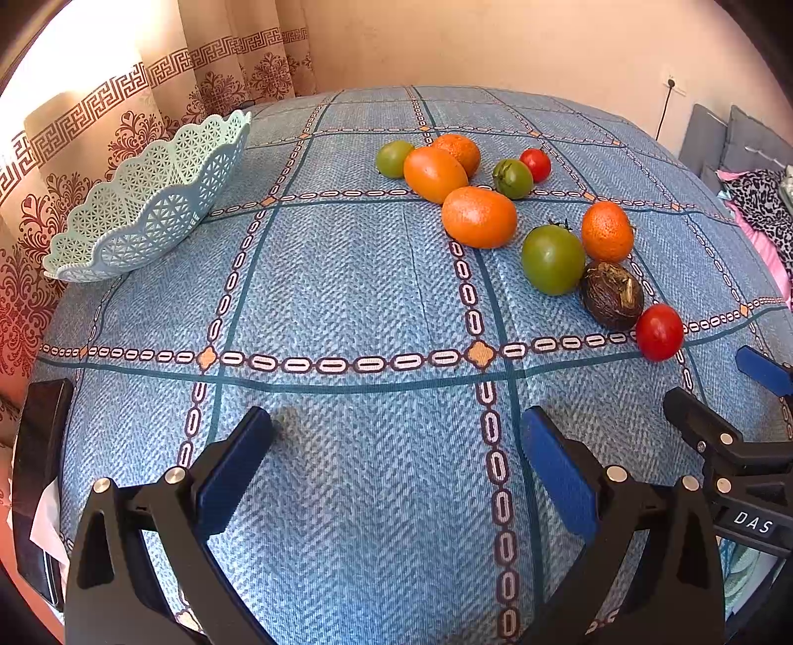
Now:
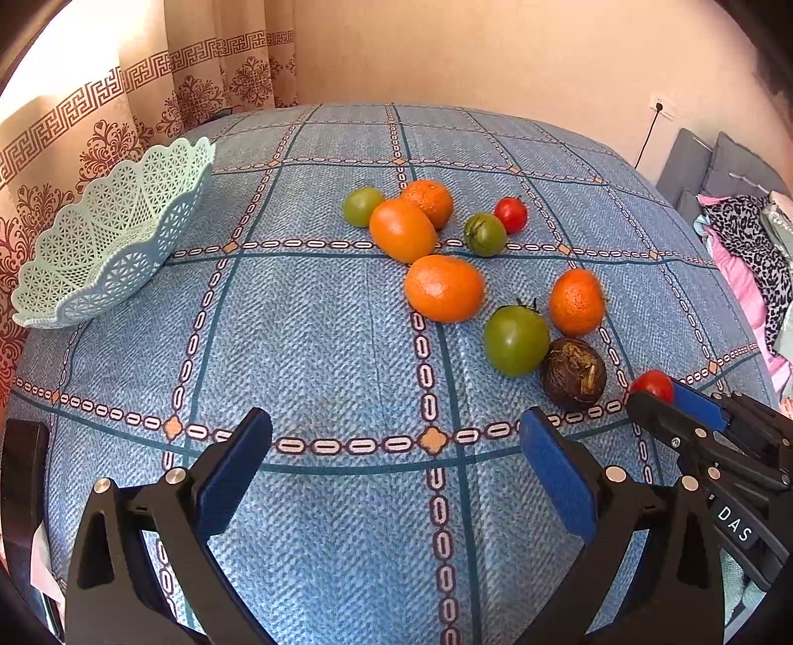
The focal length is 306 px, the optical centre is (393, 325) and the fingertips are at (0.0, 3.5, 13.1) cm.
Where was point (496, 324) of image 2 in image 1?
[531, 242]
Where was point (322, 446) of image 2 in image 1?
[365, 364]
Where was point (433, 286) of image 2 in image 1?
[470, 210]
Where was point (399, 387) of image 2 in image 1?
[442, 305]
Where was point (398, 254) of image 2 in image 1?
[433, 196]
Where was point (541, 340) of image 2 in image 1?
[577, 259]
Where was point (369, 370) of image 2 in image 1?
[412, 291]
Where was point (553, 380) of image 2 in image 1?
[594, 296]
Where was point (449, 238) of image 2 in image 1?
[479, 184]
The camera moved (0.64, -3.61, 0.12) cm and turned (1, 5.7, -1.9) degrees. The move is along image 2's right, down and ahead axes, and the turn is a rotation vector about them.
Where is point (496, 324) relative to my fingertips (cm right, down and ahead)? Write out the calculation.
Same point in image 1: (531, 242)
Lens distortion: too large to triangulate
Estimated depth ≈ 13.9 cm
Right of the camera = (x − centre x) × depth ÷ focal length = (496 − 393) × 13.9 ÷ 306 = 4.7 cm
Down from the camera = (y − centre y) × depth ÷ focal length = (324 − 325) × 13.9 ÷ 306 = 0.0 cm
From the fingertips = (right, down, depth) − fingertips = (4.7, 0.0, 13.9) − (0.0, 3.5, 13.1) = (4.7, -3.5, 0.8) cm
Between the fingers? no
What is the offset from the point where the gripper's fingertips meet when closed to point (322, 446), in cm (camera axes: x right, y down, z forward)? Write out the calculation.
Same point in image 1: (365, 364)
Lens distortion: too large to triangulate
Estimated depth ≈ 12.6 cm
Right of the camera ≈ -3.2 cm
Down from the camera ≈ 5.4 cm
From the fingertips = (right, down, depth) − fingertips = (-3.2, 5.4, 12.6) − (0.0, 3.5, 13.1) = (-3.2, 1.9, -0.5) cm
Between the fingers? maybe
